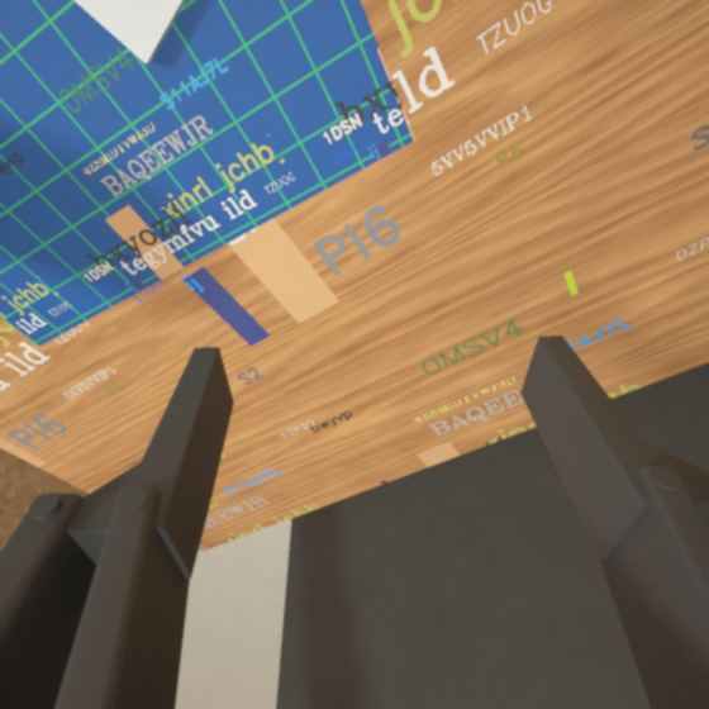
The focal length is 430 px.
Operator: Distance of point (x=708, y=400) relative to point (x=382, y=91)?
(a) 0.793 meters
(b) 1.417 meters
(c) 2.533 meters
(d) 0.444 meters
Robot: (d) 0.444 meters
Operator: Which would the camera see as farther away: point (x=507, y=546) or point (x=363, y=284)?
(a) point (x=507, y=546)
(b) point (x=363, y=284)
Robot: (a) point (x=507, y=546)
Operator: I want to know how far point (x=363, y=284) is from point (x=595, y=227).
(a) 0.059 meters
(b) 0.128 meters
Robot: (b) 0.128 meters
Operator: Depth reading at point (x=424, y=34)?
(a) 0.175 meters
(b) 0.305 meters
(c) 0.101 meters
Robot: (a) 0.175 meters
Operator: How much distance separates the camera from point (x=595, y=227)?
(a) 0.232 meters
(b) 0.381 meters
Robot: (a) 0.232 meters
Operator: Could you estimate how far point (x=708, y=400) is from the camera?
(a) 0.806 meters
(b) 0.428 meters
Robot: (b) 0.428 meters
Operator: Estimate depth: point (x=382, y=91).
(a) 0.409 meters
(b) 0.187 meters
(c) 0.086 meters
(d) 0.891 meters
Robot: (b) 0.187 meters
